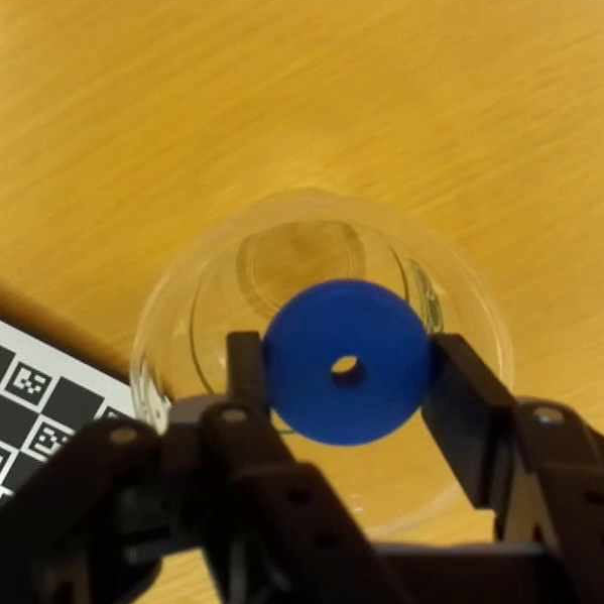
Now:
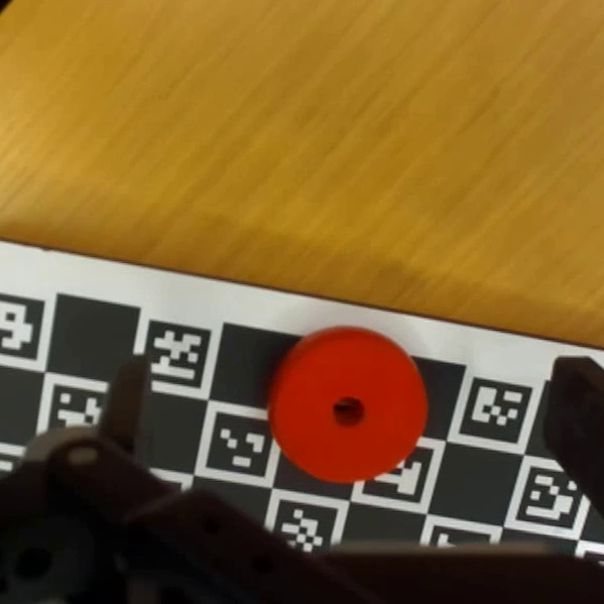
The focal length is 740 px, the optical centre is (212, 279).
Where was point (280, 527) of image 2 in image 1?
out of view
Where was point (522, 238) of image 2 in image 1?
[79, 291]
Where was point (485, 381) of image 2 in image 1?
[25, 365]
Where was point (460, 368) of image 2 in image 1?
[11, 353]
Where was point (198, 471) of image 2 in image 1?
out of view
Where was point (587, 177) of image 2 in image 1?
[123, 269]
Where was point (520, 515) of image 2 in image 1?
[31, 447]
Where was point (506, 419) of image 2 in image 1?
[33, 390]
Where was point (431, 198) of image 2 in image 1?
[31, 249]
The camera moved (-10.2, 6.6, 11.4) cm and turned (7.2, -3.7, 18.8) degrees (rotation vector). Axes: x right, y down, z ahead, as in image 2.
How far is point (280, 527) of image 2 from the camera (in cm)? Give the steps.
Same point in image 1: out of view, so can't triangulate
Depth ≈ 18.7 cm
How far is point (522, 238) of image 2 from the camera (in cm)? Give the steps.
Same point in image 1: (79, 291)
Lens distortion: small
Without the rotation = (79, 291) rotated by (-7.2, 3.7, -18.8) degrees = (152, 417)
Parallax in x = 152 - 522 = -370 px
Pixels from centre = 152 - 212 = -60 px
Depth = (focal length × move right - pixels from centre × move ahead) / parallax = (740 × (-10.2) - (-60) × 11.4) / (-370) = (-7548 - (-684)) / (-370) = -6864 / (-370) = 18.6 cm
